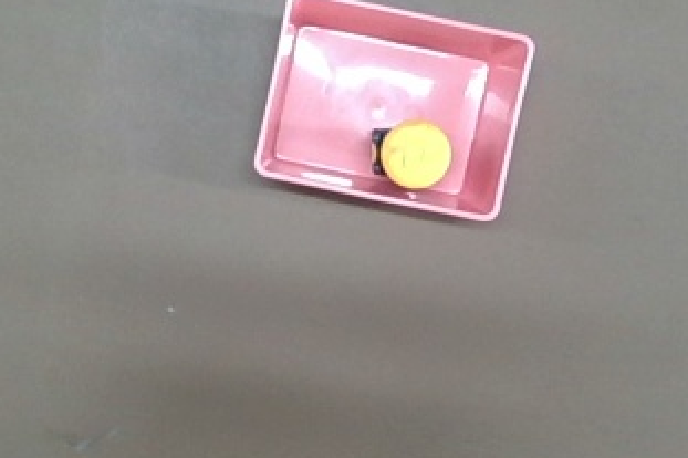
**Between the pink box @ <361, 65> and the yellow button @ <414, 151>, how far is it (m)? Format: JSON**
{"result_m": 0.099}

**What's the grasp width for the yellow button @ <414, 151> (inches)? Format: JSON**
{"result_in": 1.5}

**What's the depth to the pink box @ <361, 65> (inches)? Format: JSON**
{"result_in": 22.0}

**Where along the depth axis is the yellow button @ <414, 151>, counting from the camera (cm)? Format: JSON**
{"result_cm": 48.1}

